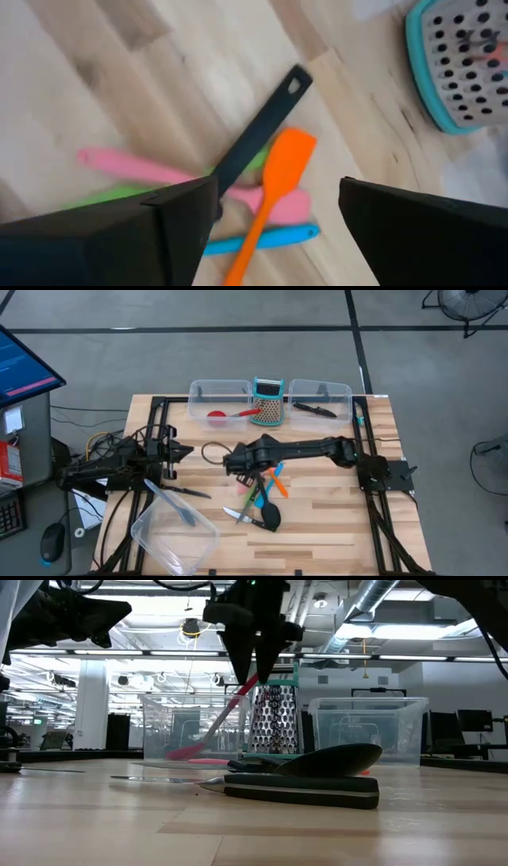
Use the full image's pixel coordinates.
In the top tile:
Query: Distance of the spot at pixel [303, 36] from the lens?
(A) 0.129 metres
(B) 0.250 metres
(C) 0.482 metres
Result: B
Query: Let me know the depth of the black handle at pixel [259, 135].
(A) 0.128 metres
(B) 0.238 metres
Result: B
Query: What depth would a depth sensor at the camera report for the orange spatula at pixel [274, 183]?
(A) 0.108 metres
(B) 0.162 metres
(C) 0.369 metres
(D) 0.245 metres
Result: D
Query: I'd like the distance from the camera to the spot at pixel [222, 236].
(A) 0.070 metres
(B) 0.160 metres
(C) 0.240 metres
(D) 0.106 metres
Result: C
